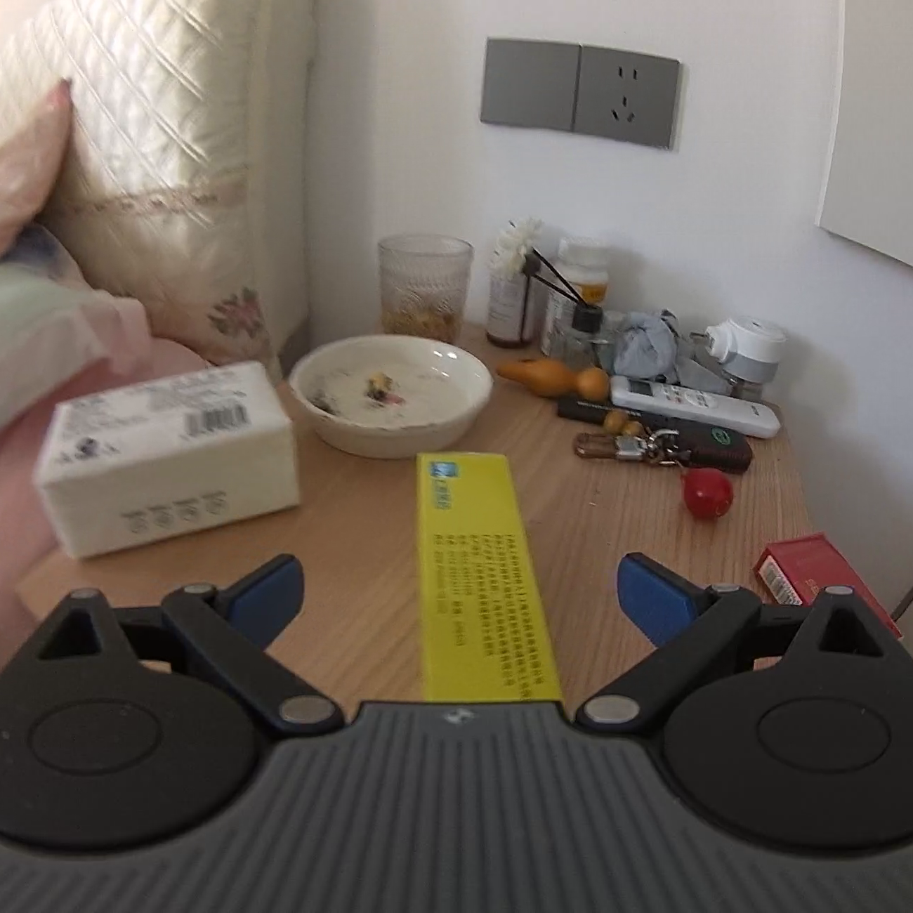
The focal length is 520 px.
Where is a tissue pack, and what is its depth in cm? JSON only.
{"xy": [172, 456], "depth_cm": 22.1}
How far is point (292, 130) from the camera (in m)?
0.449
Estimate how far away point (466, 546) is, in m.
0.193
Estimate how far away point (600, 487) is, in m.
0.315
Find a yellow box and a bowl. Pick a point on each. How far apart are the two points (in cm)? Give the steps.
Yellow box: at (484, 576), depth ~ 18.1 cm
Bowl: at (393, 393), depth ~ 38.0 cm
Offset across the image ~ 10.0 cm
Depth offset = 38.0 - 18.1 = 19.9 cm
Total distance = sqrt(offset across the image**2 + depth offset**2) = sqrt(10.0**2 + 19.9**2) = 22.3 cm
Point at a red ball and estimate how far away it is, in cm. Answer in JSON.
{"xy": [707, 494], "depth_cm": 28.3}
